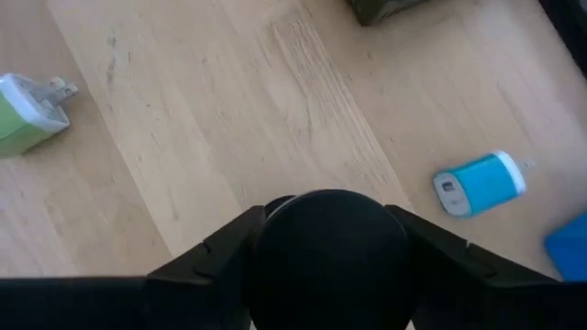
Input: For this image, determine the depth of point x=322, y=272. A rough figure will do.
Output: Relative to the camera, point x=322, y=272 sits at a depth of 7 cm.
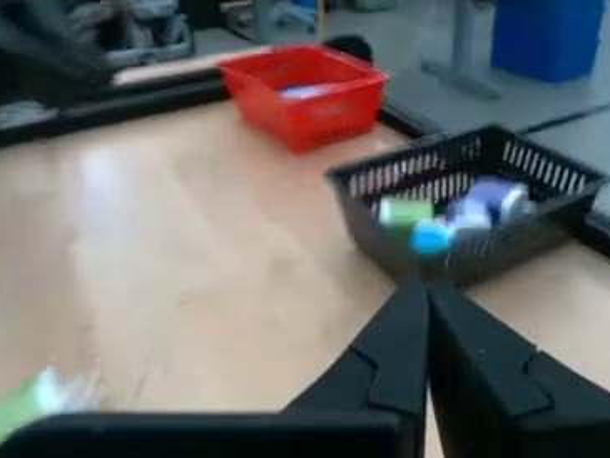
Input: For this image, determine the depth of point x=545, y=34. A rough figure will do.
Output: Relative to the camera, point x=545, y=34 sits at a depth of 252 cm.
